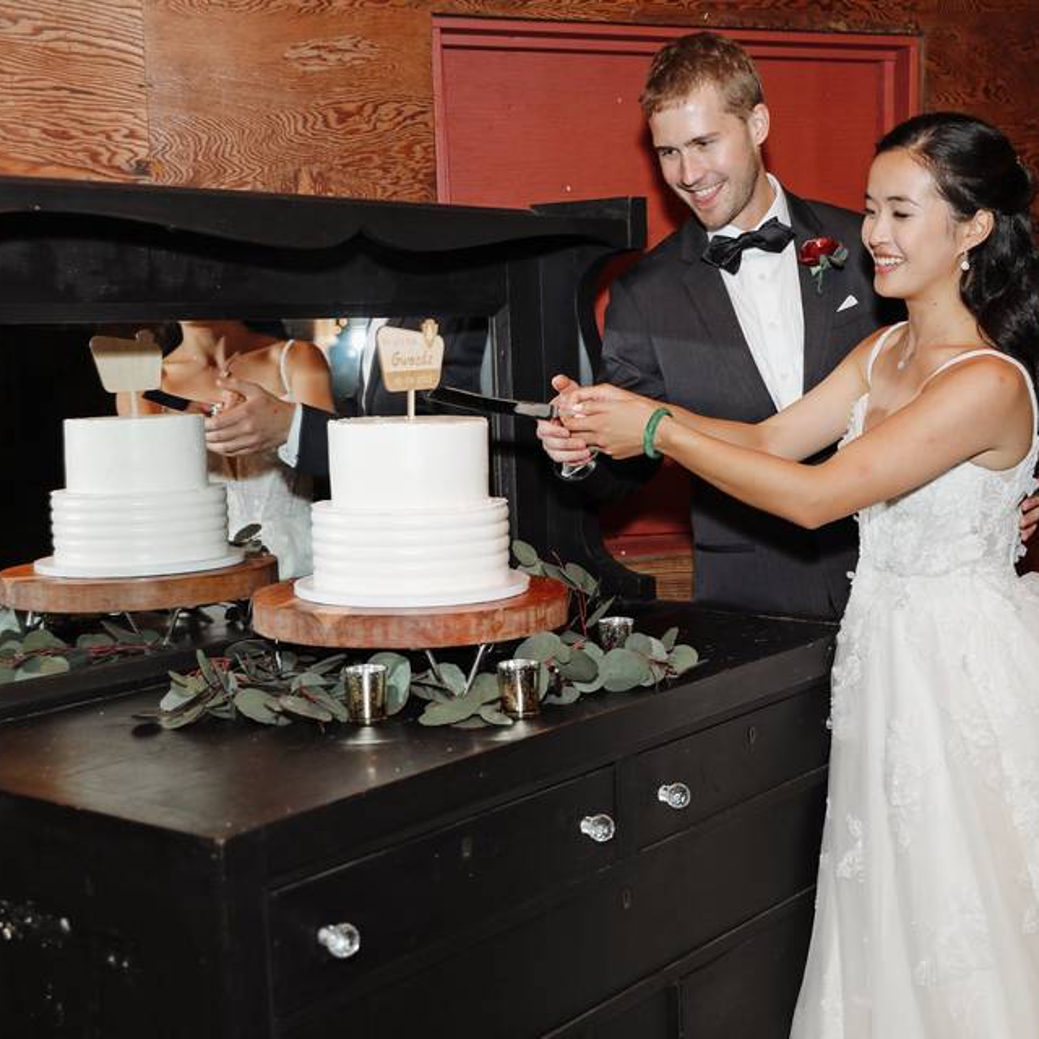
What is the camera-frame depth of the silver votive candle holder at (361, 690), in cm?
193.3
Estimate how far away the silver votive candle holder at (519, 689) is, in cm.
195.7
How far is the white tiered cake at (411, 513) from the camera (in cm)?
199.9
